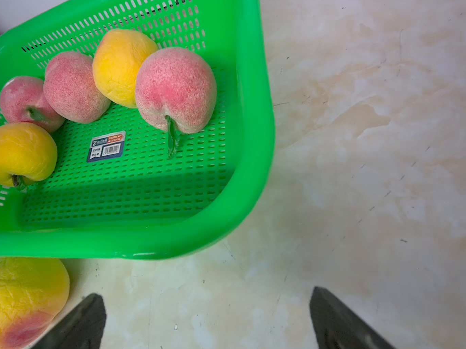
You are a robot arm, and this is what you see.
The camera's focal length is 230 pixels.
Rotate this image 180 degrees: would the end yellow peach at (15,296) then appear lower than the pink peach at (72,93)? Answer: no
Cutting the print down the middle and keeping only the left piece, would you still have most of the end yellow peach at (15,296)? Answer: yes
